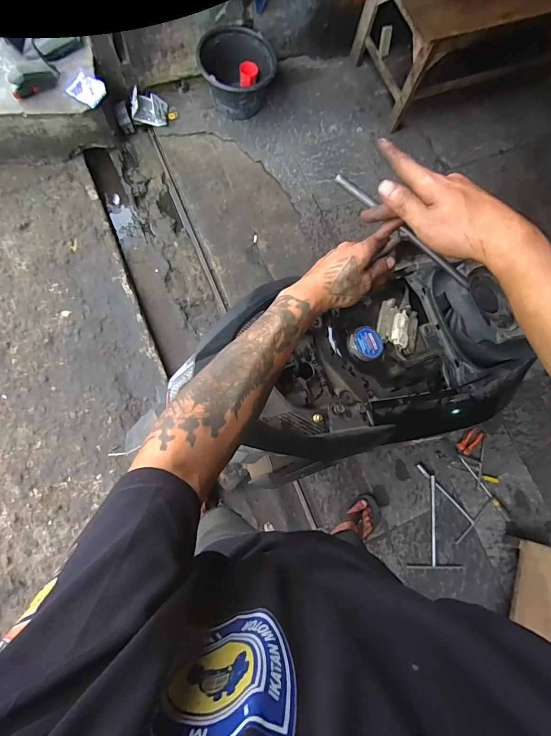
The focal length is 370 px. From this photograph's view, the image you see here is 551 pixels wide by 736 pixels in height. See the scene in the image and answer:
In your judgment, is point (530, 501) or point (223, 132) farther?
point (223, 132)

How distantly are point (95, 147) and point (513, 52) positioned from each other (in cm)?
177.1

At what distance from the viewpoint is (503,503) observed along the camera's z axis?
130.0 cm

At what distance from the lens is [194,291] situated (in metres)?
1.407

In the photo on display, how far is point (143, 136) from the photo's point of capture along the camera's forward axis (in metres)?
1.475

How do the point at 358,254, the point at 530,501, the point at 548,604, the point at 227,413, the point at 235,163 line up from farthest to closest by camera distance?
the point at 235,163 → the point at 530,501 → the point at 548,604 → the point at 358,254 → the point at 227,413

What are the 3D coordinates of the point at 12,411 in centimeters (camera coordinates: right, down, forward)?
(-89.9, 14.8, 126.6)

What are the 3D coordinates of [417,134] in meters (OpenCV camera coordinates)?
(0.614, -1.008, 1.604)

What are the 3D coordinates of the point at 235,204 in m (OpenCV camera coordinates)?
(-0.155, -0.630, 1.436)

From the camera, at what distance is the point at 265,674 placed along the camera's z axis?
0.628 ft

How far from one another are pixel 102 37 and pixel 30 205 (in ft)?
2.110

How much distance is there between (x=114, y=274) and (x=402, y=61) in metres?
1.589

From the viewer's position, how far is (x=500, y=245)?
292 millimetres

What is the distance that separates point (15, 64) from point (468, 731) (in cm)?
187.0

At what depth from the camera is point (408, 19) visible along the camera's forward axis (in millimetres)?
1264

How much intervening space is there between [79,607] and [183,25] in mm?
1805

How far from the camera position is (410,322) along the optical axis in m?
0.664

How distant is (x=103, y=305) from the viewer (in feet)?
4.431

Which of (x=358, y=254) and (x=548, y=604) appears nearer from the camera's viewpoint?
(x=358, y=254)

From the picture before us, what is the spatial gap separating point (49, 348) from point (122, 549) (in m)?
1.329

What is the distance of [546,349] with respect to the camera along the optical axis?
29.5cm

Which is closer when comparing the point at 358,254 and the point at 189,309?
the point at 358,254

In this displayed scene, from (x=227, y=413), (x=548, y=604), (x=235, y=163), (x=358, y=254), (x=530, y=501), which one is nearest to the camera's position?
(x=227, y=413)
